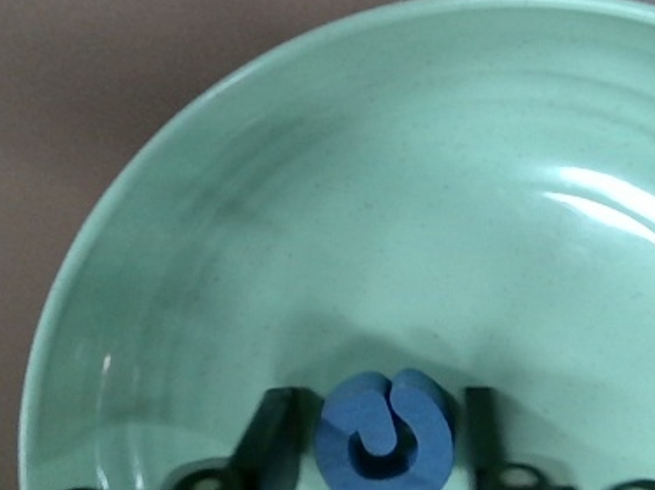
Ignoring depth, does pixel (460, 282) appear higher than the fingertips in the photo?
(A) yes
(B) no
A
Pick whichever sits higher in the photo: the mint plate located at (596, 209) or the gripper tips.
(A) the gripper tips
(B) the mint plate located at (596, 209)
B
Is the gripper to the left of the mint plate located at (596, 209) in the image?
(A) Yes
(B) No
A
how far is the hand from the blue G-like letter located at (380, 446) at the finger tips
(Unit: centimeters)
1.8 centimeters
